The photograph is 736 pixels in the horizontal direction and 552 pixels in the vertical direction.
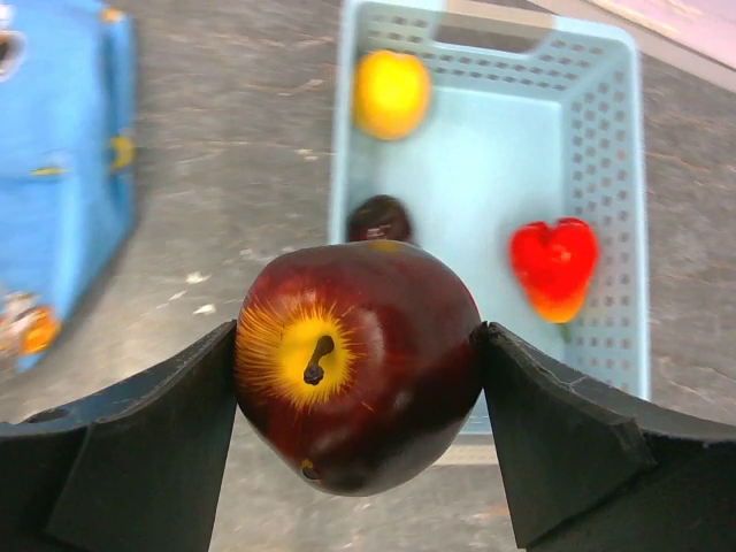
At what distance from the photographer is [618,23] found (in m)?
0.422

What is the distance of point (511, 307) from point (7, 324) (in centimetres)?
36.9

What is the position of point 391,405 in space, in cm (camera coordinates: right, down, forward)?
(0.6, 3.1, 10.7)

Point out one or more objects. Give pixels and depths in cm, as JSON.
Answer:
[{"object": "basket", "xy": [598, 138], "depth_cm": 34.3}, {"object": "maroon apple", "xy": [357, 380], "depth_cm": 10.8}]

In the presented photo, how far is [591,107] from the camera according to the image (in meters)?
0.352

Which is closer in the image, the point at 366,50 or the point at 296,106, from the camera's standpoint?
the point at 366,50

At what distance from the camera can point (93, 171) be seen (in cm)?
28.2

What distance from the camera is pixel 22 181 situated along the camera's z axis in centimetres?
30.8

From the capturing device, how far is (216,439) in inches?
4.55

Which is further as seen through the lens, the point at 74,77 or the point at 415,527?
the point at 415,527

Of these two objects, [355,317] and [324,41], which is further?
[324,41]

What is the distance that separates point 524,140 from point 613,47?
0.091 meters

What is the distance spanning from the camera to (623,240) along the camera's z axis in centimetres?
31.3

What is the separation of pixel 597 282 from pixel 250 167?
10.96 inches

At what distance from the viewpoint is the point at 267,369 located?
4.64 inches

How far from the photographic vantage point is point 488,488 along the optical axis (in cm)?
35.0

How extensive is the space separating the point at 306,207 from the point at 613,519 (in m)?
0.308

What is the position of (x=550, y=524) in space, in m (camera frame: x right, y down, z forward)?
(0.037, 0.050, 0.091)
